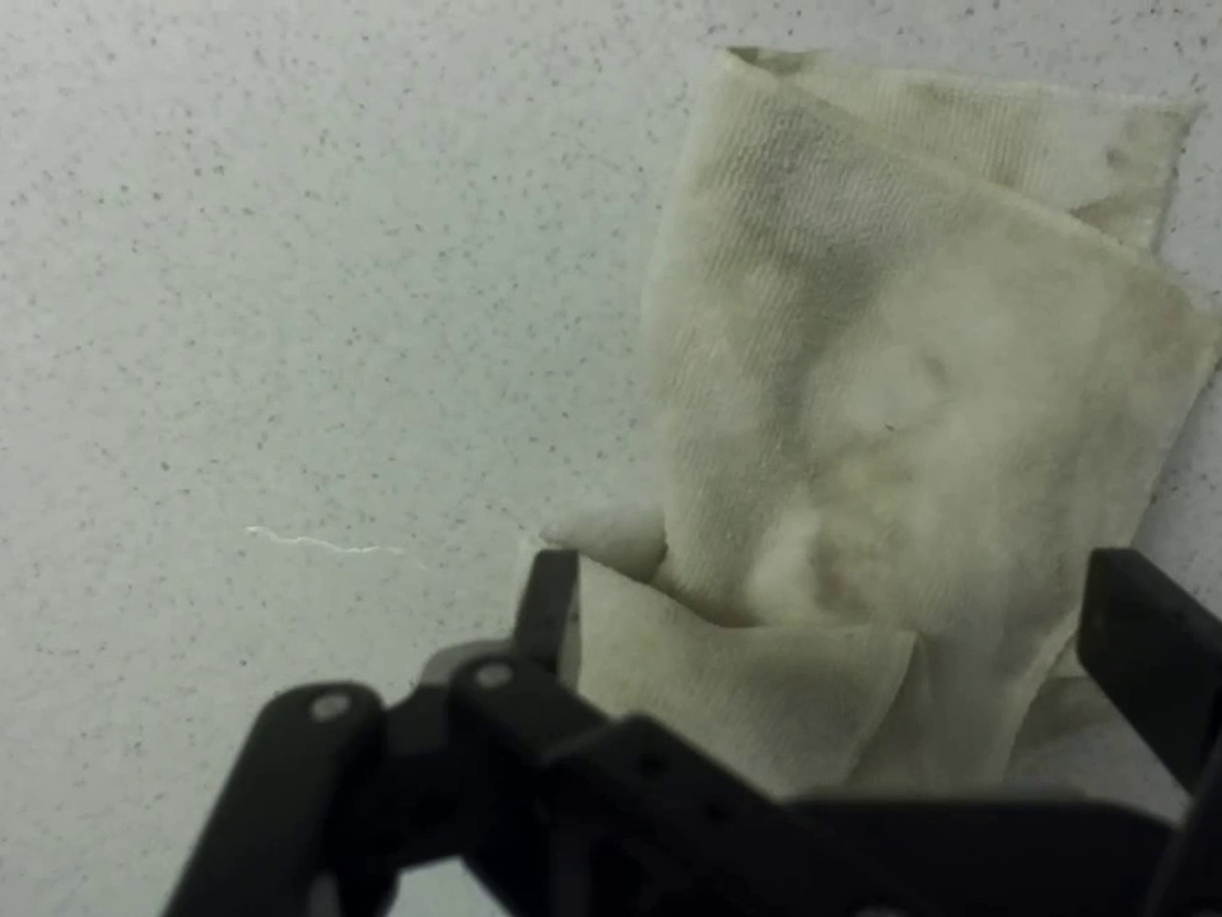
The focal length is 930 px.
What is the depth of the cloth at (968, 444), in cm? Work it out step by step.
True size ≈ 14.0 cm
Opposite edges: (645, 329), (1145, 507)
Size in pixels = √((1145 - 645)² + (507 - 329)²) = 531 px
Depth = focal length × true size / size in pixels = 930 × 14.0 / 531 = 24.5 cm
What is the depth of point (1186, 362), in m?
0.24
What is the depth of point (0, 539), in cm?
30.2
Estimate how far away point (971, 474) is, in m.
0.26
